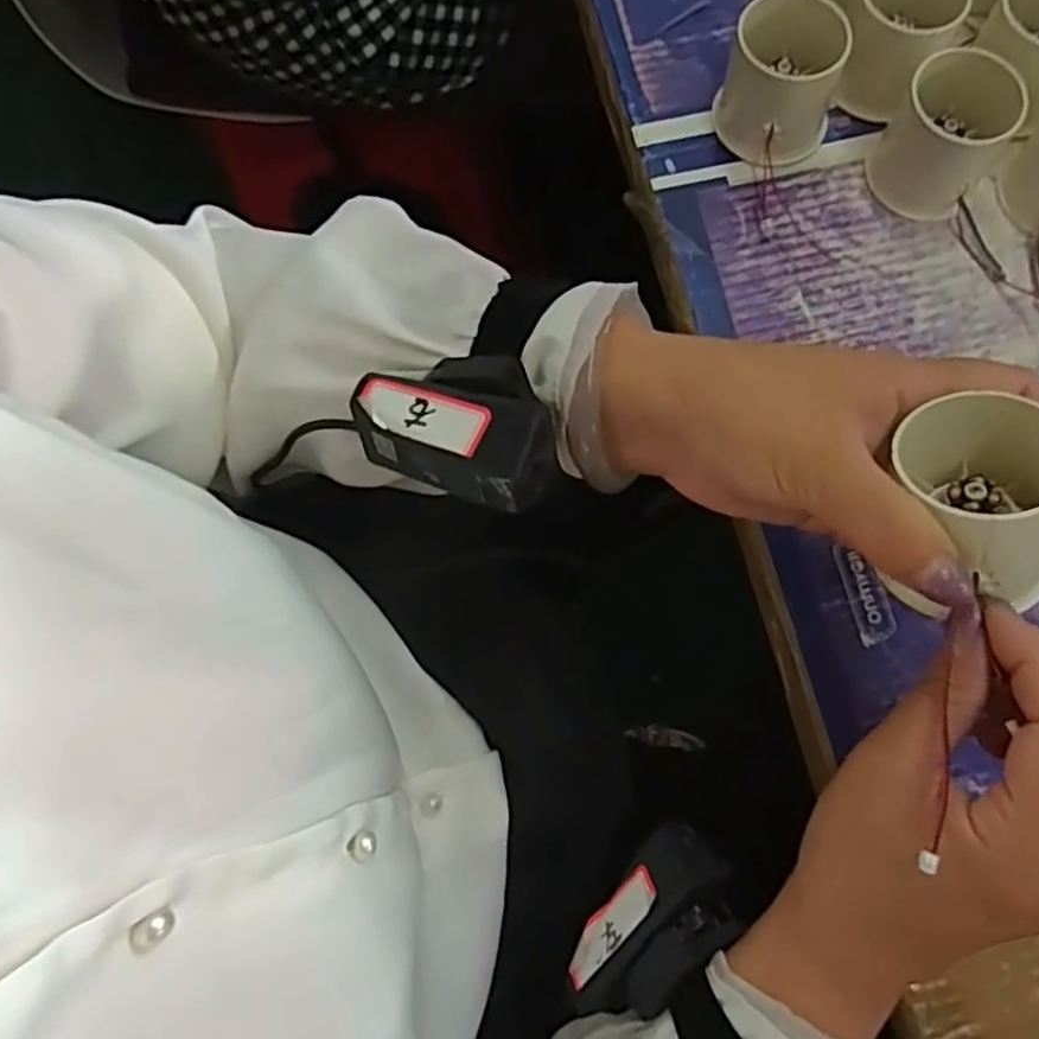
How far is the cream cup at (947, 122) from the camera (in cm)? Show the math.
Opposite edges: (998, 56), (891, 212)
True size ≈ 8.7 cm
Size in pixels = √((998 - 891)² + (212 - 56)²) = 189 px
Focal length ≈ 790 px
Depth = focal length · true size / size in pixels = 790 · 8.7 / 189 = 36.4 cm
